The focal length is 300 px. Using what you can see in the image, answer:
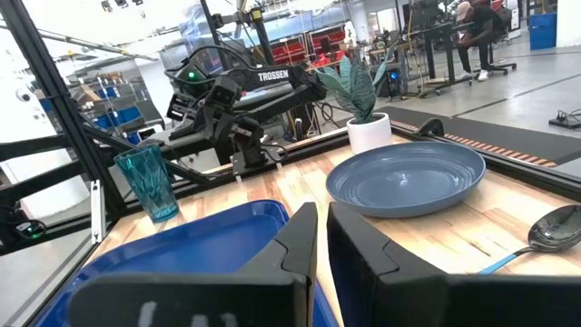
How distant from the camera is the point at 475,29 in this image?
4735mm

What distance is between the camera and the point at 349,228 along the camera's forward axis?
8.4 cm

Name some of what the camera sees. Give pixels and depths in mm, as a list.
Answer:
- plate (406, 180): 536 mm

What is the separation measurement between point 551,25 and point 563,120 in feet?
8.973

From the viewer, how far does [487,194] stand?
43.2 centimetres

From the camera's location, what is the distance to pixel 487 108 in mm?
4007

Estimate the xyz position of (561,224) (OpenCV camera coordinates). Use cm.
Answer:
(28.3, 6.3, 30.8)

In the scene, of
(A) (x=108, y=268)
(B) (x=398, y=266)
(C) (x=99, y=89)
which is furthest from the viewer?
(C) (x=99, y=89)

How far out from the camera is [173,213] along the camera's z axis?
720 mm

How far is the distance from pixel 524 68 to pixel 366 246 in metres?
6.496

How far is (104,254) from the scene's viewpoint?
21.61 inches

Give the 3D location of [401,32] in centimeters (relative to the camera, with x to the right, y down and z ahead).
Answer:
(176.5, -214.1, 475.3)

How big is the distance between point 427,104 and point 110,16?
4875mm

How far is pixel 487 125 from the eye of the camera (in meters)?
3.599

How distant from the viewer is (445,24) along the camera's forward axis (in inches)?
188.62

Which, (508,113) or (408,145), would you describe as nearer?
(408,145)

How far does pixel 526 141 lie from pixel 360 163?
128.83 inches

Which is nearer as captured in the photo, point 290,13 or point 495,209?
point 495,209
